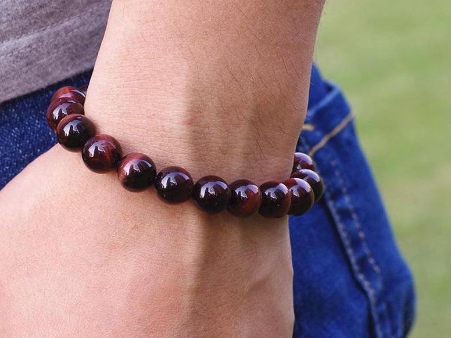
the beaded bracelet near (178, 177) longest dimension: 3 inches.
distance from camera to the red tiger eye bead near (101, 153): 12 inches.
